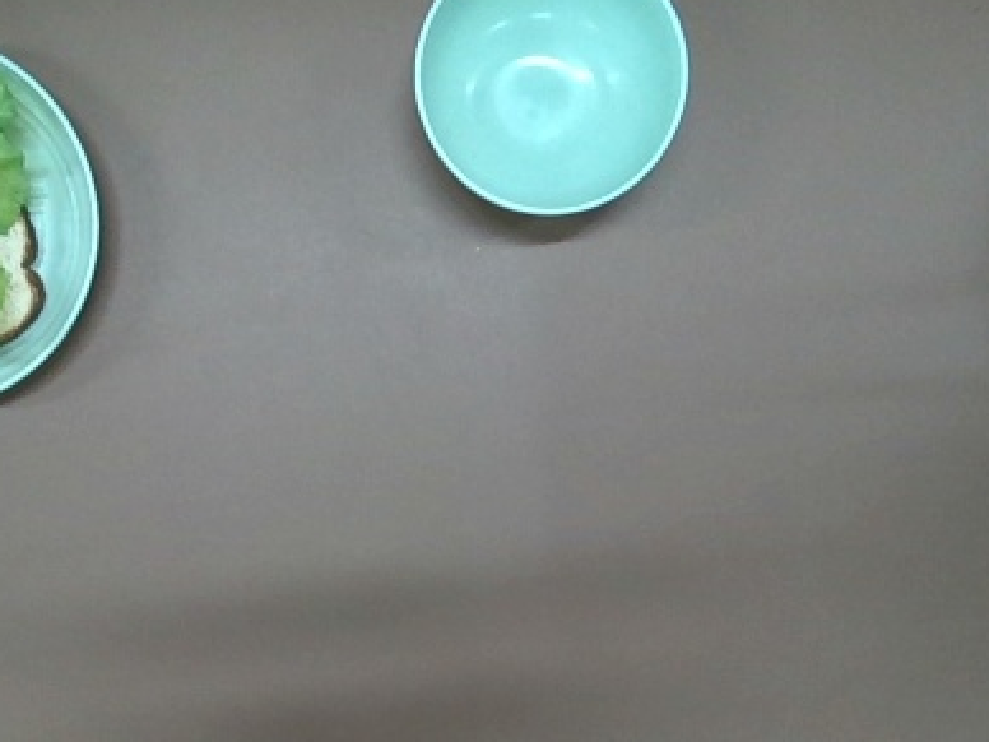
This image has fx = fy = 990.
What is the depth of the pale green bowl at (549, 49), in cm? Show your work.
Physical span ≈ 13.4 cm
Opposite edges: (416, 72), (686, 72)
Span in pixels = 686 - 416 = 270 px
Distance from the camera = focal length * physical span / span in pixels = 990 * 13.4 / 270 = 49.1 cm
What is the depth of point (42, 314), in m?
0.55
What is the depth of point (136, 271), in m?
0.55
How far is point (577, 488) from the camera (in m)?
0.56
